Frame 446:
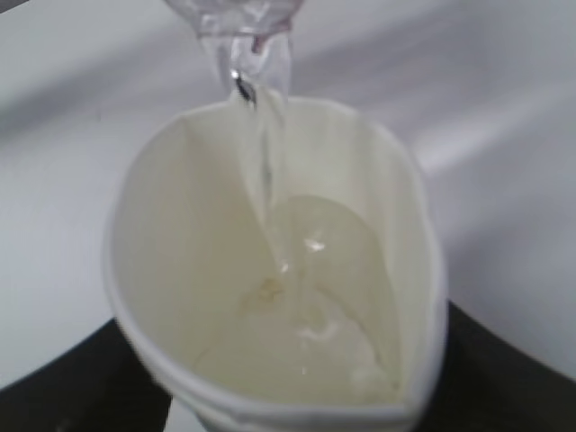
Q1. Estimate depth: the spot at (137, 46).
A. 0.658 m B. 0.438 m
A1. B.

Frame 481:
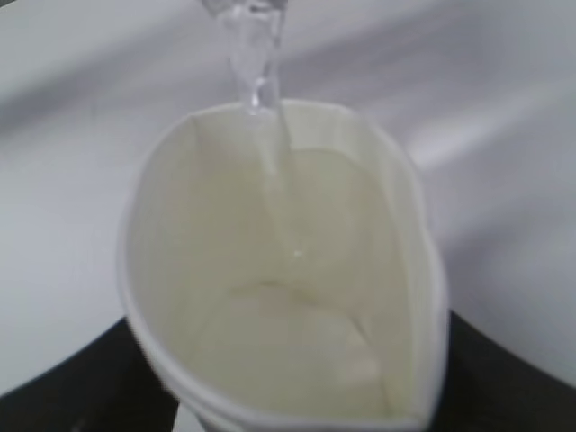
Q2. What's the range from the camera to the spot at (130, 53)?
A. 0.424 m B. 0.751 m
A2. A.

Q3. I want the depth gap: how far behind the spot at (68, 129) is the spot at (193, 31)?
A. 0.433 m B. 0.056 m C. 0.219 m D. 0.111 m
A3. B.

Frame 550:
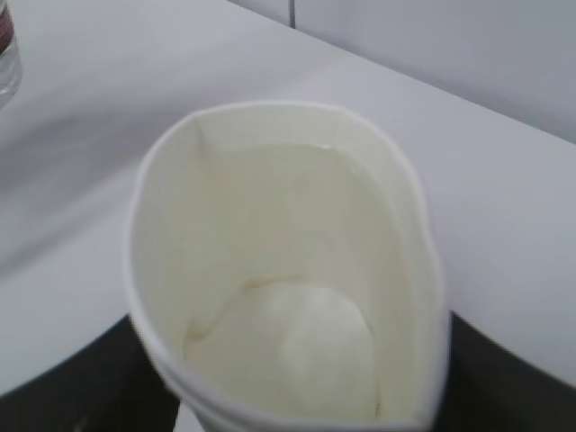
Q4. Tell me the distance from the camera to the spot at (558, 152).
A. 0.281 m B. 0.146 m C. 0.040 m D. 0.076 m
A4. A.

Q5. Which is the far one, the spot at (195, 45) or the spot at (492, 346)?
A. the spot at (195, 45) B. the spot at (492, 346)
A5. A.

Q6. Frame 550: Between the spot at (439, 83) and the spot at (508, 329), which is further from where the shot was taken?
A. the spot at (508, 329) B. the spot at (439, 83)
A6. B.

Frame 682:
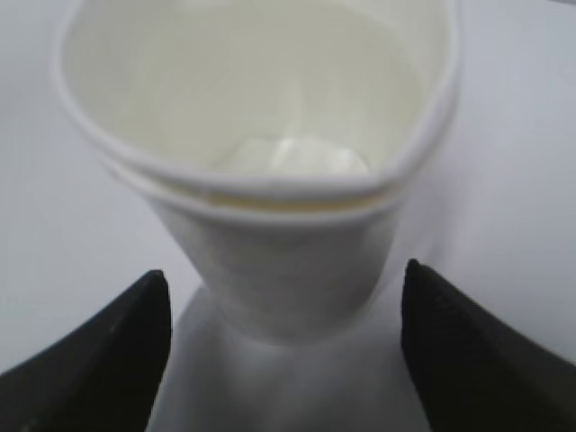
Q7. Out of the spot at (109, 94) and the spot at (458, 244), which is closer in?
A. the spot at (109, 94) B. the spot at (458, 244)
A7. B.

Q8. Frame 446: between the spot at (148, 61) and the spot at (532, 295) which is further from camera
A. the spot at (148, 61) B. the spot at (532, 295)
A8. A.

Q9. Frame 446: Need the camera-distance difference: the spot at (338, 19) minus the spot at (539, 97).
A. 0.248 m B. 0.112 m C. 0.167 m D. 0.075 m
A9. B.

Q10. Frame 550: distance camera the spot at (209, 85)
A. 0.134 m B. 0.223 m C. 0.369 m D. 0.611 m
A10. C.

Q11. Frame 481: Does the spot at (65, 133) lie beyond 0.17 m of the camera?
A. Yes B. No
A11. A.

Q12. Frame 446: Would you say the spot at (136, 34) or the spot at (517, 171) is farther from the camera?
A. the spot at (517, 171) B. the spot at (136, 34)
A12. B.

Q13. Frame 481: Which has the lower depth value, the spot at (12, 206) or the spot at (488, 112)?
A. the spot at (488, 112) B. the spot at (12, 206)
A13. A.

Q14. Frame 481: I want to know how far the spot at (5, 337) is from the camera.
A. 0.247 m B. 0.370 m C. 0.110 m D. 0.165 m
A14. A.

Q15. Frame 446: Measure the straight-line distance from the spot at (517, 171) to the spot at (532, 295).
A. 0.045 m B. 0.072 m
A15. B.

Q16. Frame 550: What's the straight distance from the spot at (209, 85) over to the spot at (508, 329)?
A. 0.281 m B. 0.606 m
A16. A.

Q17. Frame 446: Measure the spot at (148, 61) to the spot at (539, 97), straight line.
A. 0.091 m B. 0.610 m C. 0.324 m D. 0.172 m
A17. C.

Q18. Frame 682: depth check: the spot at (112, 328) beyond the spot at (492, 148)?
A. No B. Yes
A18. A.

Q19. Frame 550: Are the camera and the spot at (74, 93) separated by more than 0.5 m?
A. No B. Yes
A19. A.

